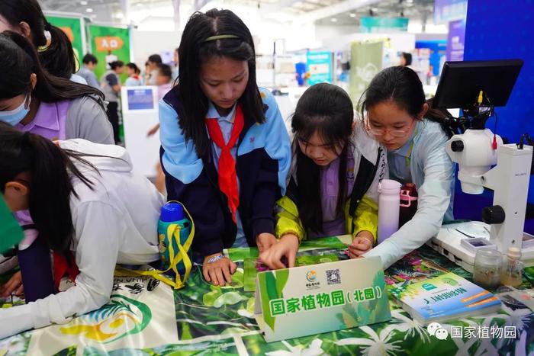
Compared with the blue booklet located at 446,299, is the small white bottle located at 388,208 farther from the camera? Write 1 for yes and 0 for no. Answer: 1
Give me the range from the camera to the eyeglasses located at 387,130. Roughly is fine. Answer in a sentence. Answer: The estimated depth of the eyeglasses located at 387,130 from the camera is 198 centimetres.
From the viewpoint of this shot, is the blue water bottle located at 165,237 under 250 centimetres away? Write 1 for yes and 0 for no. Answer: 1
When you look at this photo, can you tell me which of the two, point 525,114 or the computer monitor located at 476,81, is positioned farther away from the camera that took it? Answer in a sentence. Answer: Measured from the camera, the farther of point 525,114 and the computer monitor located at 476,81 is point 525,114.
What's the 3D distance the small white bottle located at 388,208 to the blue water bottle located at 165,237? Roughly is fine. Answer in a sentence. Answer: Measured in 3D, the distance from the small white bottle located at 388,208 to the blue water bottle located at 165,237 is 68 centimetres.
